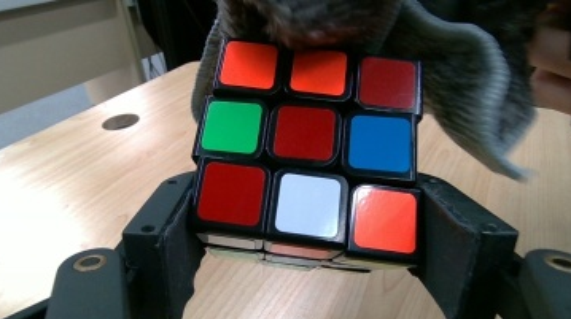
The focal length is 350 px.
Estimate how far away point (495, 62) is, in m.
0.115
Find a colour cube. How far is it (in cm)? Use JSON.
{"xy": [306, 194], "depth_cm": 8.8}
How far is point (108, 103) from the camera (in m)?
0.519
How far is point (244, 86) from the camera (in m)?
0.094
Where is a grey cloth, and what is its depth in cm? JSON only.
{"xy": [465, 35], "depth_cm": 11.2}
